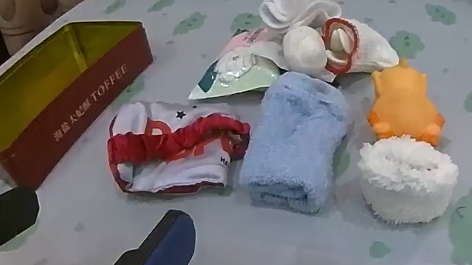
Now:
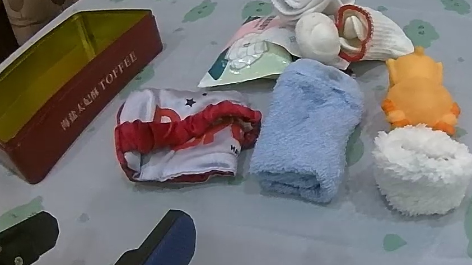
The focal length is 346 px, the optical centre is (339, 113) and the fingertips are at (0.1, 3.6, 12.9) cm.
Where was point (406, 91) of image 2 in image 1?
[391, 103]
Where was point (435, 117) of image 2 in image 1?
[419, 128]
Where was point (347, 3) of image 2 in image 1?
[334, 16]
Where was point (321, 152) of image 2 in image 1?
[309, 163]
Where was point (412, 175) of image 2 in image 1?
[396, 185]
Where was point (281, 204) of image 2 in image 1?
[270, 214]
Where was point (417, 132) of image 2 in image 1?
[401, 143]
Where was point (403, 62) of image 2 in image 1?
[389, 74]
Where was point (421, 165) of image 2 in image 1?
[404, 175]
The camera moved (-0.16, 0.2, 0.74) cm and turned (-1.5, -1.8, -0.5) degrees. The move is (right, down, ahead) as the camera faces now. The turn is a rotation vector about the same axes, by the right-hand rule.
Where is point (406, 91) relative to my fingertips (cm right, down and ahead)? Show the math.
Same point in image 1: (391, 103)
Lens distortion: small
Without the rotation = (391, 103) rotated by (1.5, 1.8, 0.5) degrees = (402, 94)
Disparity in x = 402 - 406 = -4 px, too small to triangulate
Depth: about 24.7 cm
Right of the camera = (x - centre x) * depth / focal length = (406 - 339) * 24.7 / 346 = 4.8 cm
Down from the camera = (y - centre y) * depth / focal length = (91 - 113) * 24.7 / 346 = -1.6 cm
From the fingertips = (right, down, depth) - fingertips = (4.8, -1.6, 24.7) - (0.1, 3.6, 12.9) = (4.7, -5.2, 11.8) cm
Is that point where the fingertips would close? no
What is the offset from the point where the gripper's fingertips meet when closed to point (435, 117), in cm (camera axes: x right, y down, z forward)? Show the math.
Same point in image 1: (419, 128)
Lens distortion: small
Without the rotation = (419, 128) rotated by (1.5, 1.8, 0.5) degrees = (430, 120)
Disparity in x = 430 - 435 = -5 px, too small to triangulate
Depth: about 23.6 cm
Right of the camera: about 6.7 cm
Down from the camera: about 0.3 cm
From the fingertips = (right, down, depth) - fingertips = (6.7, 0.3, 23.6) - (0.1, 3.6, 12.9) = (6.6, -3.3, 10.7) cm
Is that point where the fingertips would close? no
